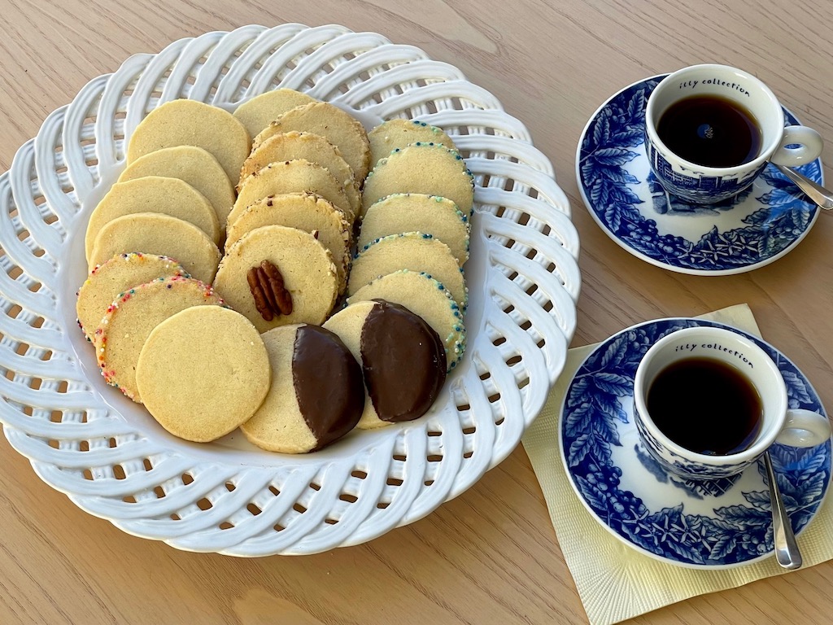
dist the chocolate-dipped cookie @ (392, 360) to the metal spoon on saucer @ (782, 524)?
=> 0.182 meters
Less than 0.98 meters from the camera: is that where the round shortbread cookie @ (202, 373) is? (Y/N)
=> Y
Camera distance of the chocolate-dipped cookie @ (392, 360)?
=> 0.550 meters
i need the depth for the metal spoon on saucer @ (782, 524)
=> 0.524 meters
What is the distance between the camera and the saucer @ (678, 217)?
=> 0.618 meters
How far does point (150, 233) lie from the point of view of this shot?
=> 0.587 meters
